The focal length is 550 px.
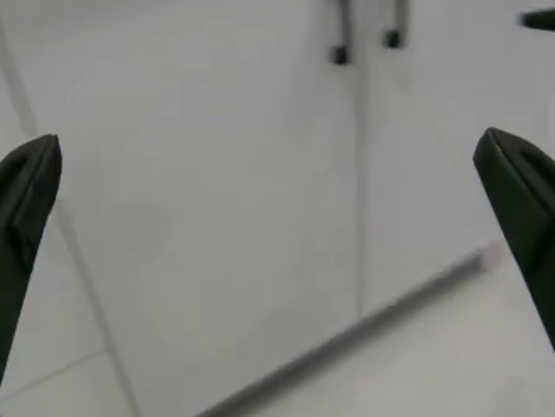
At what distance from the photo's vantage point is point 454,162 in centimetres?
89.3

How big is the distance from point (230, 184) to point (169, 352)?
24.5 centimetres

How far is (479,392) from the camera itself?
37.19 inches

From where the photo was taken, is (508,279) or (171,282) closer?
(171,282)

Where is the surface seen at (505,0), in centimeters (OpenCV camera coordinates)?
(32.0, -29.4, 78.8)

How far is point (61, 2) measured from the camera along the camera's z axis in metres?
0.46

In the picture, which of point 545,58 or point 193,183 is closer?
point 193,183

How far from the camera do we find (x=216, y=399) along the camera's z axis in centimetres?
83.2

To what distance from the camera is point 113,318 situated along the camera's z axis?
65.3 centimetres

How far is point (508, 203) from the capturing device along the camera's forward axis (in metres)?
0.12

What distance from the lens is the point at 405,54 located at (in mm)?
726

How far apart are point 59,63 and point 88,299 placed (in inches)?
10.80

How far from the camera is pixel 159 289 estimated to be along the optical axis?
0.67m

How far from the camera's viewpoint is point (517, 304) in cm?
108.9

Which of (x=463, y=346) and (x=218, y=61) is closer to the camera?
(x=218, y=61)

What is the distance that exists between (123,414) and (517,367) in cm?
65.7

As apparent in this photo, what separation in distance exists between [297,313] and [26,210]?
76.4cm

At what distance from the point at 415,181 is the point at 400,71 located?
19.2 cm

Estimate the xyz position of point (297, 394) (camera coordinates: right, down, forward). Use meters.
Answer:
(0.033, 0.314, 0.956)

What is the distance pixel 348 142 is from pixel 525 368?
1.762 feet

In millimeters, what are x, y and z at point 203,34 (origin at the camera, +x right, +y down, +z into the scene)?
(-75, -177, 549)
